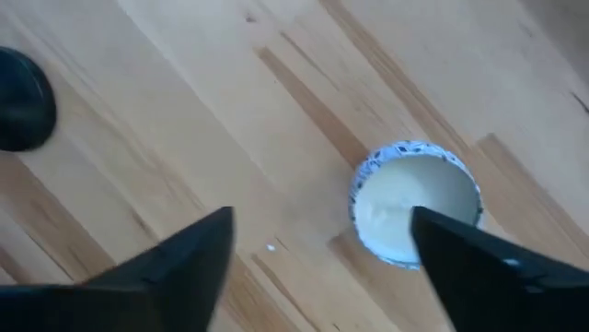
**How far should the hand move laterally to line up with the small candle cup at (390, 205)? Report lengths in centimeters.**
Right: 3.5 cm

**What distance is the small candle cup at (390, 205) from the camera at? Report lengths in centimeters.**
Around 15.0 cm

